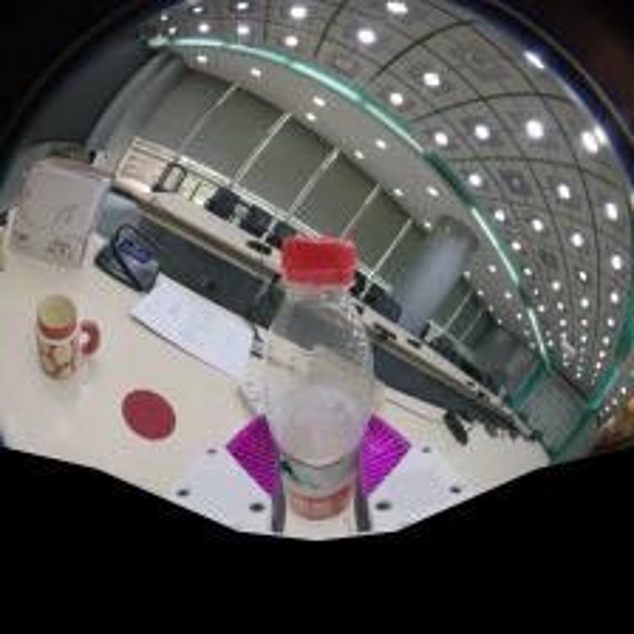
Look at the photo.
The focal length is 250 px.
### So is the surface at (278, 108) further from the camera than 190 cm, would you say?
yes

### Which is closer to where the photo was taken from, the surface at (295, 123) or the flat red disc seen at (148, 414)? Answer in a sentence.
From the camera's viewpoint, the closer of the surface at (295, 123) and the flat red disc seen at (148, 414) is the flat red disc seen at (148, 414).

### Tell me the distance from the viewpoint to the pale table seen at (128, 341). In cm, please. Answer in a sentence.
Along the camera's viewing axis, the pale table seen at (128, 341) is 35.6 cm out.

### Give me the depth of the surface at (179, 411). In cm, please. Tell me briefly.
The surface at (179, 411) is at a depth of 32.5 cm.

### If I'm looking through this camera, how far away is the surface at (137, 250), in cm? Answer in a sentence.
The surface at (137, 250) lies at roughly 52.3 cm from the camera.

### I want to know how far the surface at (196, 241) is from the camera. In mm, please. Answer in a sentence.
Relative to the camera, the surface at (196, 241) sits at a depth of 1488 mm.

